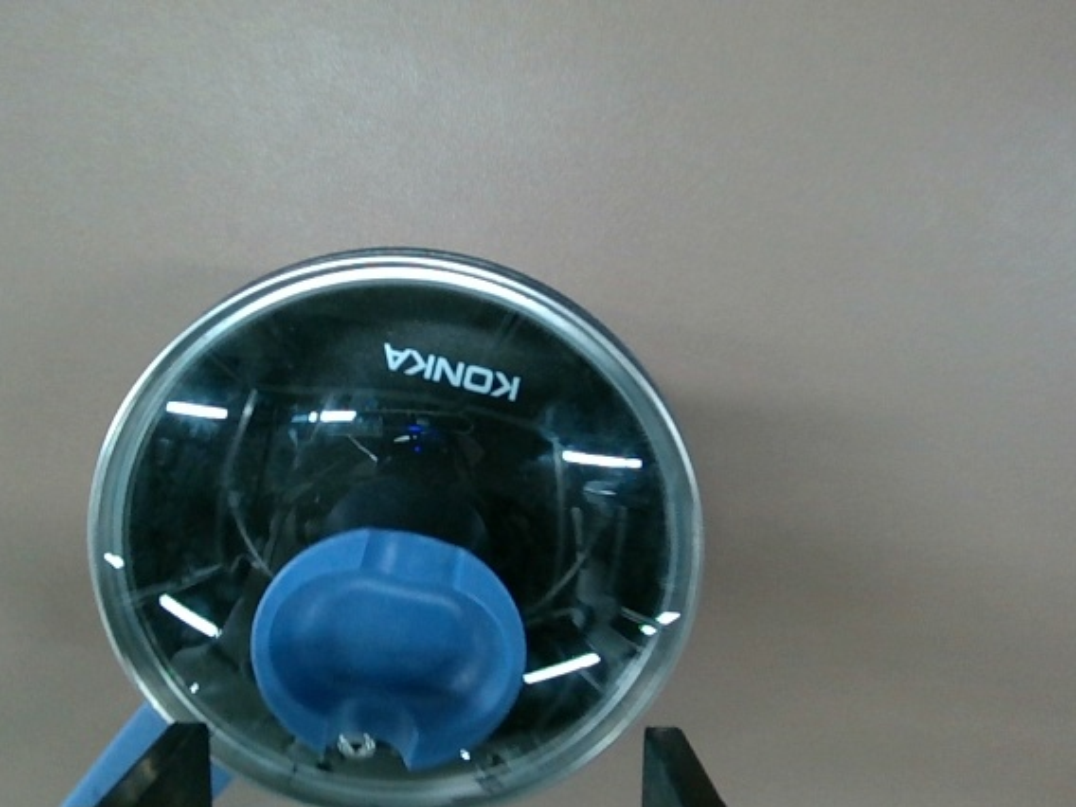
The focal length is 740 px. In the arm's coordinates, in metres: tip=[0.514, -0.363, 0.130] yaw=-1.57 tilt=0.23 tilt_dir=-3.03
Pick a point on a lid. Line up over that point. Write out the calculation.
Lid: pixel (396, 512)
Where the gripper would land: (430, 721)
Offset right in the image ≈ -0.009 m
Offset up in the image ≈ 0.035 m
Image right, in the arm's axes = (cos(yaw), sin(yaw)) = (cos(-1.57), sin(-1.57)) = (0.001, -1.000)
Image up, in the arm's axes = (-sin(yaw), cos(yaw)) = (1.000, 0.001)
Move = offset right × image right + offset up × image up = -0.009 × (0.001, -1.000) + 0.035 × (1.000, 0.001) = (0.035, 0.009) m
Target = tip + move = (0.514, -0.363) + (0.035, 0.009) = (0.549, -0.354) m
Distance to move = √(0.035² + 0.009²) = 0.036 m
Lined up before moving (within 0.02 m)? 0.036 ≥ 0.02, so no
